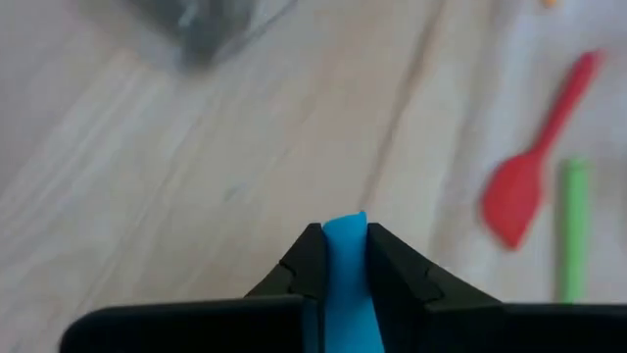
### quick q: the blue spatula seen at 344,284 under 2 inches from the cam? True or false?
false

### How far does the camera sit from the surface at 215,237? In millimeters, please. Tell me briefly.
The distance between the lens and the surface at 215,237 is 131 millimeters.

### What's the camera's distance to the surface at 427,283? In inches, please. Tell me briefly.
The surface at 427,283 lies at roughly 2.6 inches from the camera.

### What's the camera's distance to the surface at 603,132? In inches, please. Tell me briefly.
Relative to the camera, the surface at 603,132 sits at a depth of 9.6 inches.

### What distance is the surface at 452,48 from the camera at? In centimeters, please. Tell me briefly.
Measured from the camera, the surface at 452,48 is 20.9 centimeters away.

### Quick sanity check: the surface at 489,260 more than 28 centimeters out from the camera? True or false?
false

